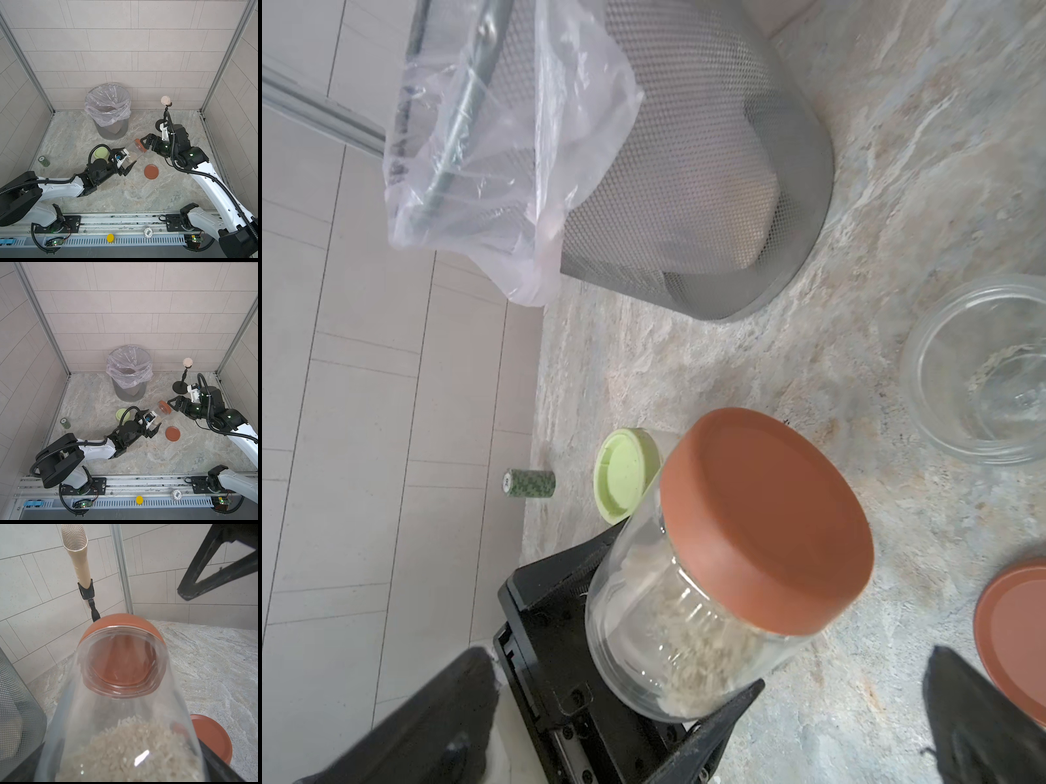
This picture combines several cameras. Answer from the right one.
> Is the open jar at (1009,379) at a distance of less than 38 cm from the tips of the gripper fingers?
yes
